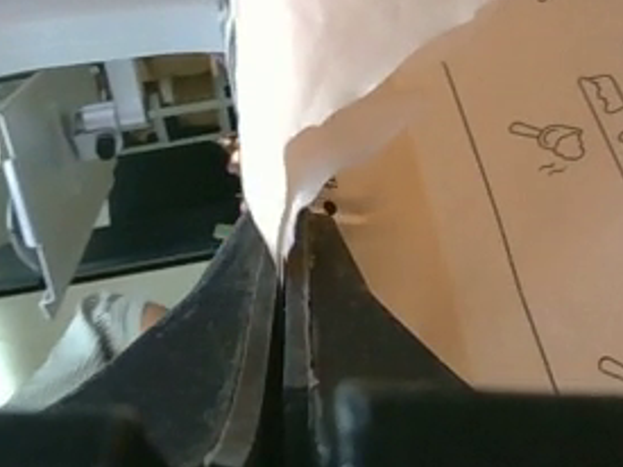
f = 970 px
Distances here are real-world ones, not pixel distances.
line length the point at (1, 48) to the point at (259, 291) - 42.8 centimetres.
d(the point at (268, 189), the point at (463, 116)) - 5.7 centimetres.
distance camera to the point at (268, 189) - 11.5 centimetres.
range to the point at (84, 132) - 98.8 centimetres.
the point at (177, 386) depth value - 8.1 centimetres.
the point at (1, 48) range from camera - 49.2 centimetres.
